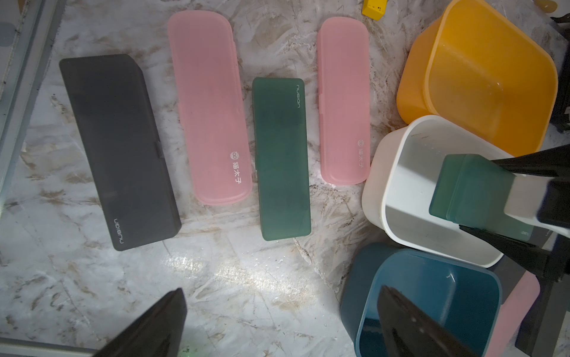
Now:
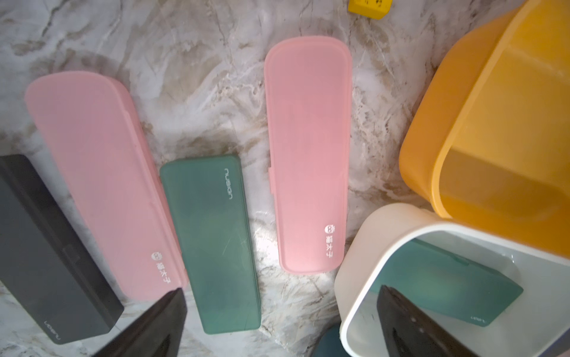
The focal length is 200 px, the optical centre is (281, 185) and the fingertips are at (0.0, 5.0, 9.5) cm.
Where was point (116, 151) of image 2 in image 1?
[221, 67]
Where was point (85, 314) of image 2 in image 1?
[157, 215]
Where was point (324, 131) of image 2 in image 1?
[355, 72]
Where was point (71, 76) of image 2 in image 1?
[204, 13]
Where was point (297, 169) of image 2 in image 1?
[339, 95]
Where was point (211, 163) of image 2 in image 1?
[286, 81]
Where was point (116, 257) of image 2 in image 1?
[199, 156]
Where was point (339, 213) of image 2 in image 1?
[366, 130]
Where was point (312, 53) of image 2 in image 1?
[347, 26]
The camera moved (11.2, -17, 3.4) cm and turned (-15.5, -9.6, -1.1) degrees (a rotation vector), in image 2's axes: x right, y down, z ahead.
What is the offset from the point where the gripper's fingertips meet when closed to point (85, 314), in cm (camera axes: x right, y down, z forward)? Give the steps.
Same point in image 1: (157, 215)
Lens distortion: small
Without the rotation = (157, 215) rotated by (15.5, 9.6, 1.1) degrees = (200, 158)
Shift in y = 158 - 314 = -156 px
Pixels from centre = 158 - 185 = -27 px
Depth = (focal length · move down - pixels from centre · move ahead) / shift = (200 · (-17) - (-27) · 3.4) / (-156) = (-3400 - (-91.8)) / (-156) = -3308.2 / (-156) = 21.2 cm
Right of the camera ≈ -20.9 cm
Down from the camera ≈ 12.8 cm
From the fingertips = (right, down, depth) - fingertips = (-20.9, 12.8, 21.2) - (0.0, 5.0, 9.5) = (-20.9, 7.8, 11.7) cm
Between the fingers? no
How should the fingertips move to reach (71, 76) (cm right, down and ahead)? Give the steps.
Same point in image 1: (204, 13)
Lens distortion: small, but non-square pixels can throw off triangulation
Estimated depth ≈ 15.5 cm
Right of the camera ≈ -16.2 cm
Down from the camera ≈ -7.9 cm
From the fingertips = (right, down, depth) - fingertips = (-16.2, -7.9, 15.5) - (0.0, 5.0, 9.5) = (-16.2, -12.9, 6.0) cm
Between the fingers? no
